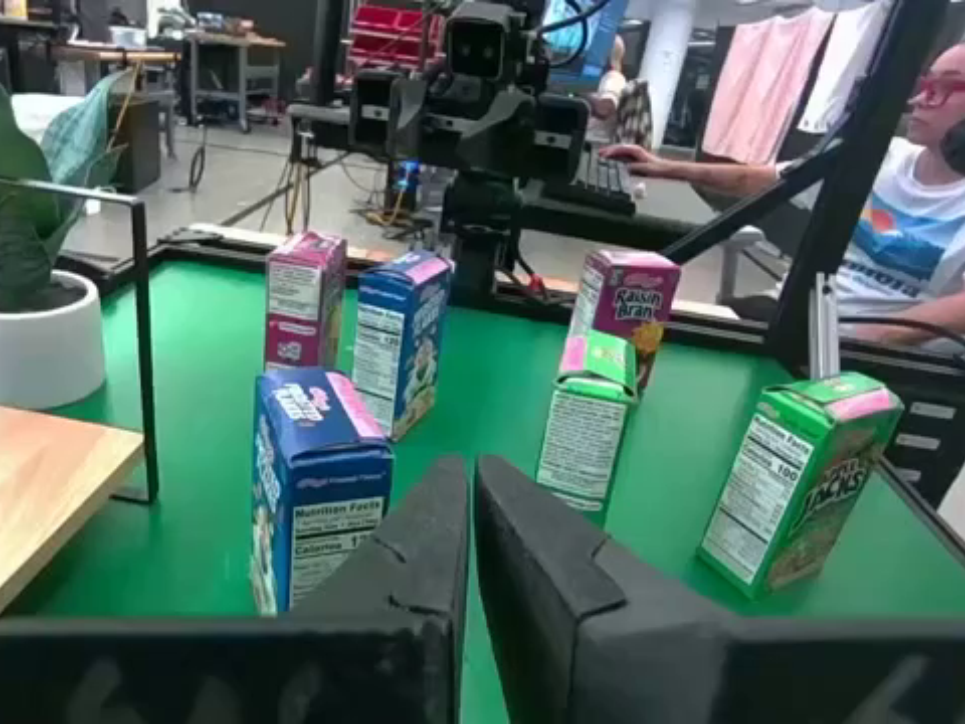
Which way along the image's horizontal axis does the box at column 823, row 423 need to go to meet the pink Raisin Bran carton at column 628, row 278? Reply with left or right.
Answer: left
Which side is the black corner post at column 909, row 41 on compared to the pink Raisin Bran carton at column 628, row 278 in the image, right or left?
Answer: right
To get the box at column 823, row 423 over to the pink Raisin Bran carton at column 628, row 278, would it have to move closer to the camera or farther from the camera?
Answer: farther
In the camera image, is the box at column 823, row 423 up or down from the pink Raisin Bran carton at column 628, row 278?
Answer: down
